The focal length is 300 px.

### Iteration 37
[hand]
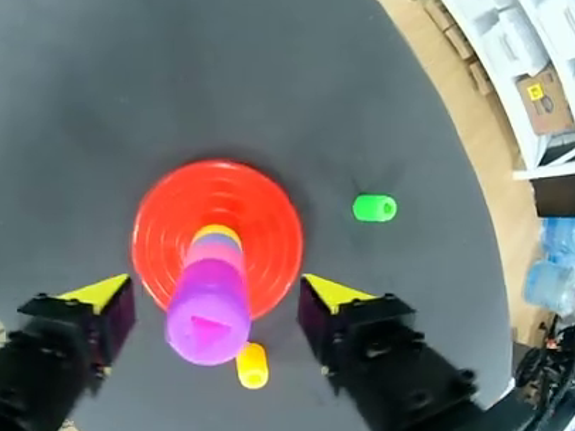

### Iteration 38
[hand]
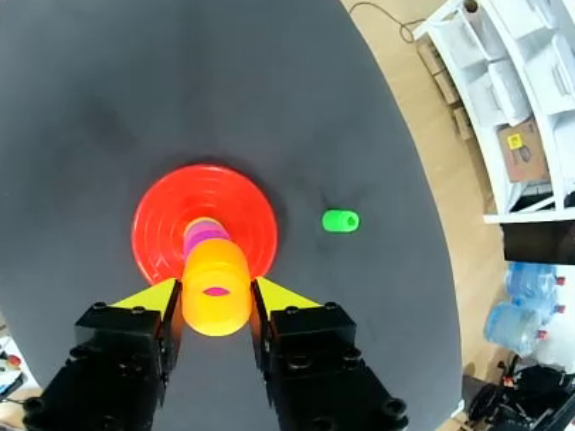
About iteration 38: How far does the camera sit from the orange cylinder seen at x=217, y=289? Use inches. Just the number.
4.2
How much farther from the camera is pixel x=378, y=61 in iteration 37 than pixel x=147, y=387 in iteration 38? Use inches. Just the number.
10.5
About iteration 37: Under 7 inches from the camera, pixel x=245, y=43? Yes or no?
No
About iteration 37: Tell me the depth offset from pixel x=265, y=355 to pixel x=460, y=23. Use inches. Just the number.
28.0
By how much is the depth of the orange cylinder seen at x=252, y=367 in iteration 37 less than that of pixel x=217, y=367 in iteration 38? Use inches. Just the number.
3.5
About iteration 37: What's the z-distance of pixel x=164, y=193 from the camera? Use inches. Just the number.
10.5
